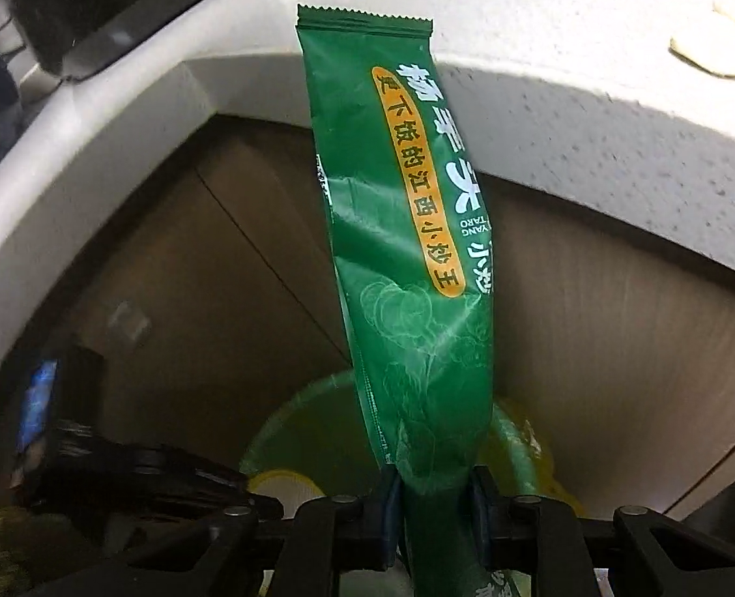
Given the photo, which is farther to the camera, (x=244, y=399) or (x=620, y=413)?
(x=244, y=399)

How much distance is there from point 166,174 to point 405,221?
278 millimetres

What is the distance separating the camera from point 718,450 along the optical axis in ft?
0.777

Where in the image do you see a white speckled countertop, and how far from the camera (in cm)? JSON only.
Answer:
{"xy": [622, 84], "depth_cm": 14.1}

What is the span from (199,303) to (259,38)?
22.1 cm

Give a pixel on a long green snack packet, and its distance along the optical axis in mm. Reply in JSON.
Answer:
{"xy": [414, 246], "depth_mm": 127}

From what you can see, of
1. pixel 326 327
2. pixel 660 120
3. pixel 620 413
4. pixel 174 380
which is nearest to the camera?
pixel 660 120

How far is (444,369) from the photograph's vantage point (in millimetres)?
122

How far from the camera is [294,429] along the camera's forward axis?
0.511 meters

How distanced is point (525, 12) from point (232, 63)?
17.0 cm

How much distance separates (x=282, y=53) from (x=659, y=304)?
22.5 centimetres

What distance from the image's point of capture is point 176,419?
431 mm

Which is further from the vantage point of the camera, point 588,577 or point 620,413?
point 620,413

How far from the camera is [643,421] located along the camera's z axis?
0.908 ft

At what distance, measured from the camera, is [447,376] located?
4.81 inches

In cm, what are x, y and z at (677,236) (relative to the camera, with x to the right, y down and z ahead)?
(11.0, -2.6, 15.4)

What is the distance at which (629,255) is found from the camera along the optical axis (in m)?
0.198

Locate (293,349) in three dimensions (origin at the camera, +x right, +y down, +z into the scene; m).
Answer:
(-0.076, 0.050, 0.501)

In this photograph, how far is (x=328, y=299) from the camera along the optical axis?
499mm
